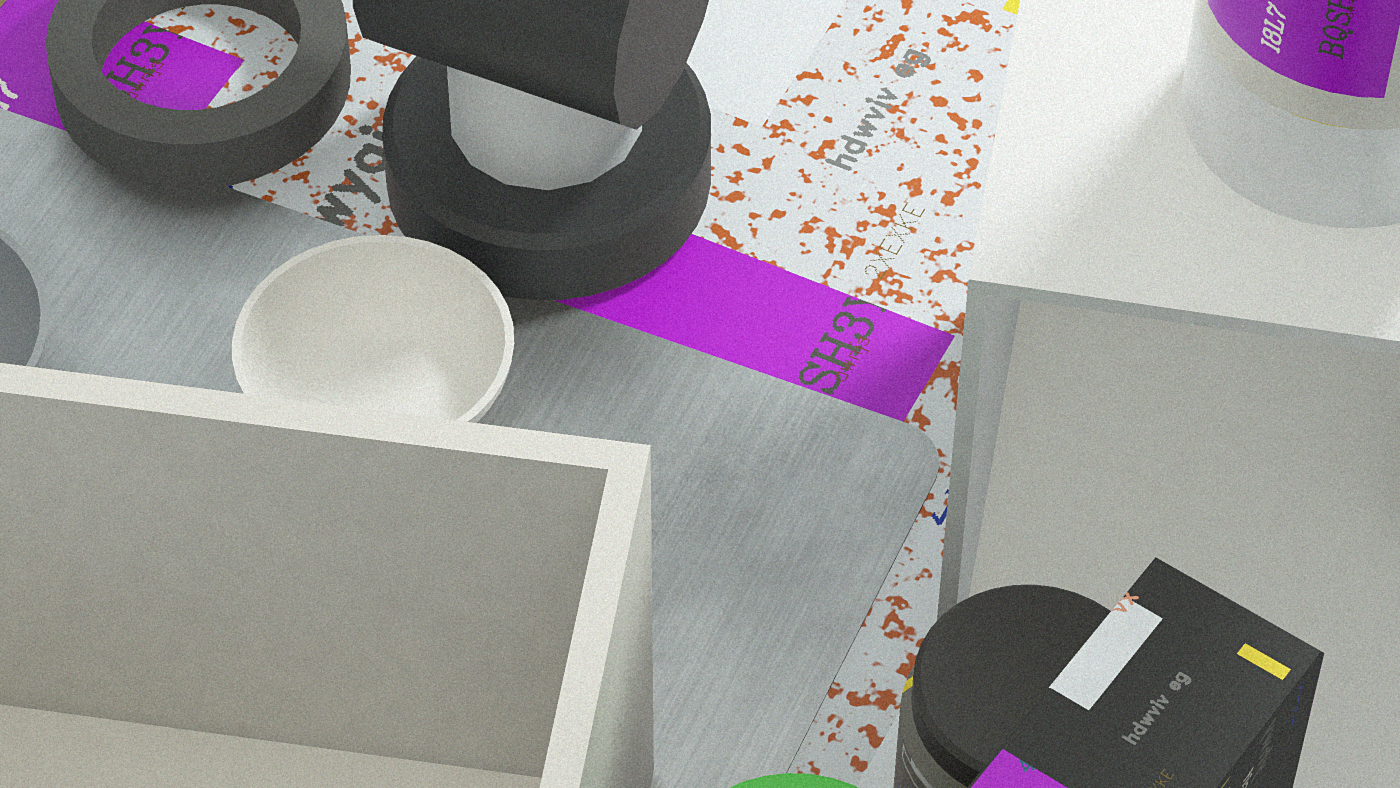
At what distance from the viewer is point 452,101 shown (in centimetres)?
130.9

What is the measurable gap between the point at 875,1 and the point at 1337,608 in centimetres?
31.7

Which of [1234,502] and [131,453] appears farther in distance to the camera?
[1234,502]

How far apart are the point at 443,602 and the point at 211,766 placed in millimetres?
120

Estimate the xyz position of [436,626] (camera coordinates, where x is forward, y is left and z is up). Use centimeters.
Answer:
(114.1, 8.0, -7.0)

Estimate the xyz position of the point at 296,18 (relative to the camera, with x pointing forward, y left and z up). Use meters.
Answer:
(1.388, 0.149, 0.138)

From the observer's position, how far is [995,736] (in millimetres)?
1079

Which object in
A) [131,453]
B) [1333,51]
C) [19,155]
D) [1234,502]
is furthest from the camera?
[19,155]

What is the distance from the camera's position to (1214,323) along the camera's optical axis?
1.019m

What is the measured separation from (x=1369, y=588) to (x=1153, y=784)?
33.1 cm

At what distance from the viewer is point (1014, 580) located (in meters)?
1.246

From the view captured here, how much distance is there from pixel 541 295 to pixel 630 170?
0.054m

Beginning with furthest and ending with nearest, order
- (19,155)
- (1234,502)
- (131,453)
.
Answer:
(19,155) → (1234,502) → (131,453)

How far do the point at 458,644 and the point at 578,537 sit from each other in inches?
2.92

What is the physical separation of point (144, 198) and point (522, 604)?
0.994 feet

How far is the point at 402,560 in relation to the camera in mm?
1117

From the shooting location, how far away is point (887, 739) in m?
1.214

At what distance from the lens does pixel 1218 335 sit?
1.311 m

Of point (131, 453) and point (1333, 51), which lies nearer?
point (1333, 51)

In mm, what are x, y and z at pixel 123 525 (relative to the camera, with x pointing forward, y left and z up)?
(1125, 172, -39)

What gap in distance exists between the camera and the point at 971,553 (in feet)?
3.951

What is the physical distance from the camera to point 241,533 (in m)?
1.119
